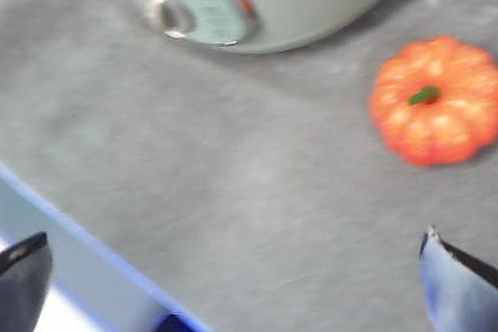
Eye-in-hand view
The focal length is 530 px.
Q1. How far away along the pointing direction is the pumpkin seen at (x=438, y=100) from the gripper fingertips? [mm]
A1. 194

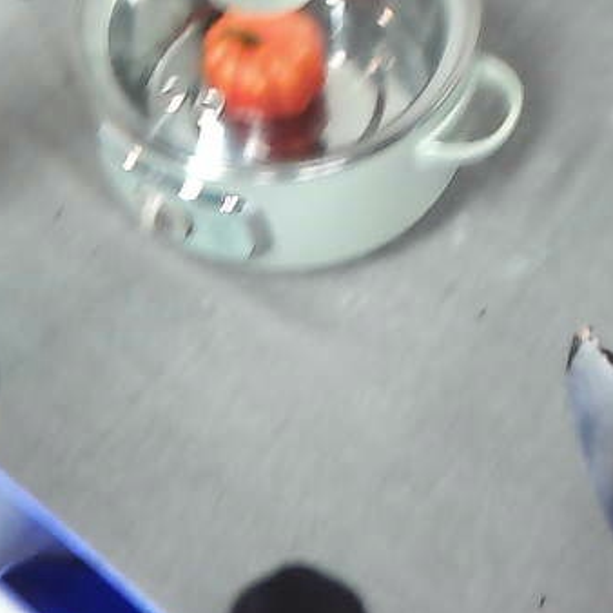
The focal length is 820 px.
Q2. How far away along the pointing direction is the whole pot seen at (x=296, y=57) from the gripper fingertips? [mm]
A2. 384

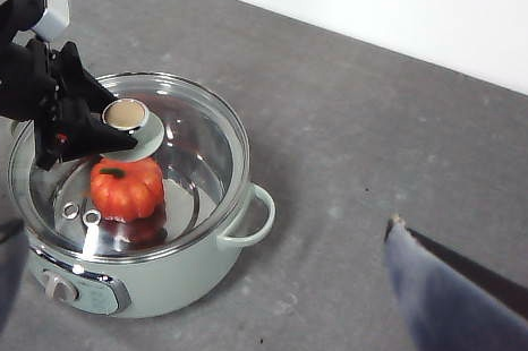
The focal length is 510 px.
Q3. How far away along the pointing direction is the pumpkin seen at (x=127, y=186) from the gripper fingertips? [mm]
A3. 357

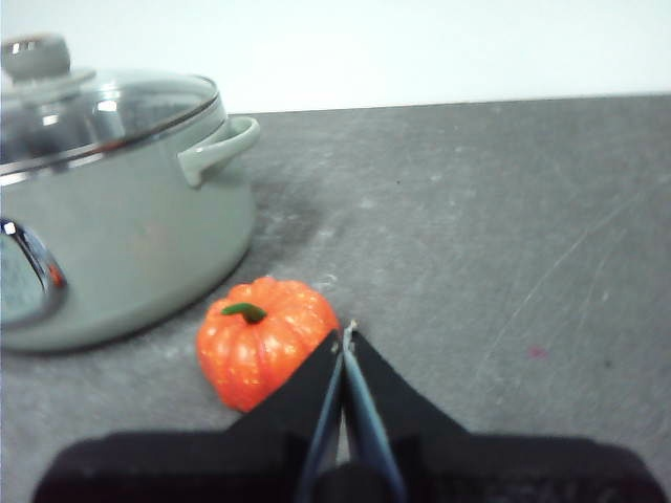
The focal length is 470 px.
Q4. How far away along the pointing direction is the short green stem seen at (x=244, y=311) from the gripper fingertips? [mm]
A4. 114

